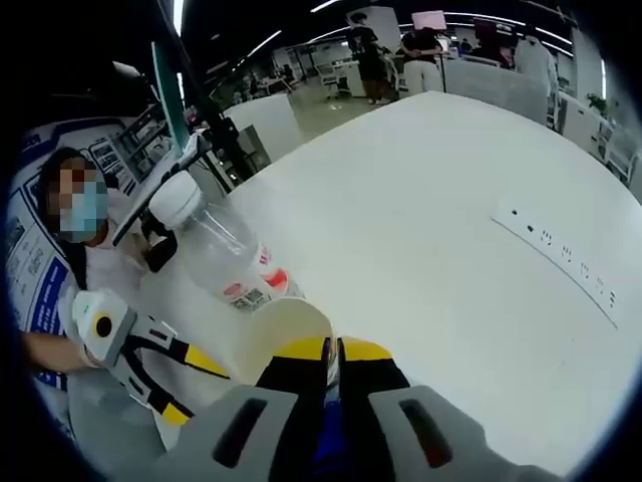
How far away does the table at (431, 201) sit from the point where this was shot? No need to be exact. around 263 mm
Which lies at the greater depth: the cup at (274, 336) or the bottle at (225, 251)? the cup
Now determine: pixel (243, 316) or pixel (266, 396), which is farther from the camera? pixel (243, 316)
